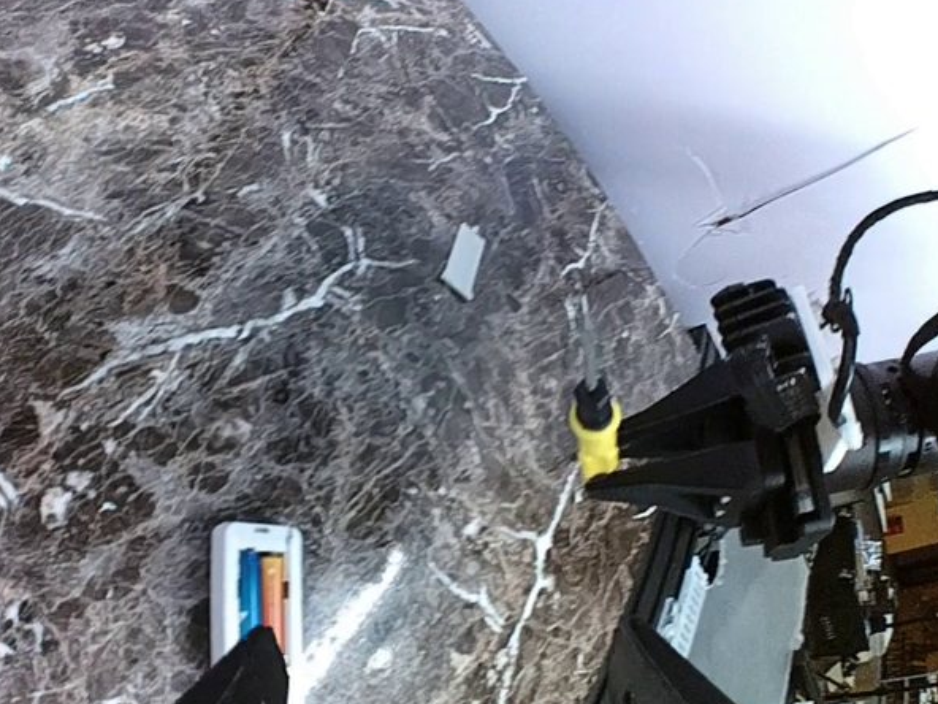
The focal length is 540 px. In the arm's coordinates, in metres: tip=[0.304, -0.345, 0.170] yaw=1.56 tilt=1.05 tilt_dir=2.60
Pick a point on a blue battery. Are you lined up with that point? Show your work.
Blue battery: pixel (251, 603)
Where the gripper would land if it went straight down: (214, 613)
Gap right in the image ≈ 0.014 m
Gap up in the image ≈ 0.005 m
Image right, in the arm's axes = (cos(yaw), sin(yaw)) = (cos(1.56), sin(1.56)) = (0.011, 1.000)
Image up, in the arm's axes = (-sin(yaw), cos(yaw)) = (-1.000, 0.011)
Move = gap right * image right + gap up * image up = 0.014 * (0.011, 1.000) + 0.005 * (-1.000, 0.011) = (-0.005, 0.014) m
Target = tip + move = (0.304, -0.345) + (-0.005, 0.014) = (0.299, -0.331) m
Distance to move = sqrt((-0.005)^2 + 0.014^2) = 0.015 m
Lined up (within 0.02 m)? 0.015 < 0.02, so yes
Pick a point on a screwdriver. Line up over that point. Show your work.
Screwdriver: pixel (596, 416)
Where the gripper would land if it went straight down: (214, 613)
Gap right in the image ≈ 0.096 m
Gap up in the image ≈ 0.074 m
Image right, in the arm's axes = (cos(yaw), sin(yaw)) = (cos(1.56), sin(1.56)) = (0.011, 1.000)
Image up, in the arm's axes = (-sin(yaw), cos(yaw)) = (-1.000, 0.011)
Move = gap right * image right + gap up * image up = 0.096 * (0.011, 1.000) + 0.074 * (-1.000, 0.011) = (-0.073, 0.097) m
Target = tip + move = (0.304, -0.345) + (-0.073, 0.097) = (0.231, -0.248) m
Distance to move = sqrt((-0.073)^2 + 0.097^2) = 0.121 m
Lined up to begin with (within 0.02 m)? 0.121 >= 0.02, so no
